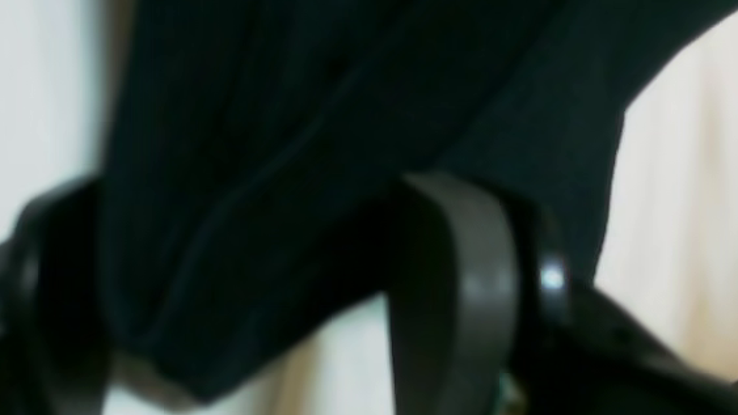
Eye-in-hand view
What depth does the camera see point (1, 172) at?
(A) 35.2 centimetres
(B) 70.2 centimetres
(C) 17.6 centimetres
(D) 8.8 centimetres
D
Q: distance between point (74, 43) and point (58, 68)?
0.4 centimetres
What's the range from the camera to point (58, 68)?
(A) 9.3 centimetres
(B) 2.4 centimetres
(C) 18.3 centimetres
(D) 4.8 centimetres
A
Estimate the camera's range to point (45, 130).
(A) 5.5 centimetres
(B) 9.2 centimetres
B
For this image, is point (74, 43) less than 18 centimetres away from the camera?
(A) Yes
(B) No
A
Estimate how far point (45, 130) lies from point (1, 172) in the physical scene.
0.8 centimetres
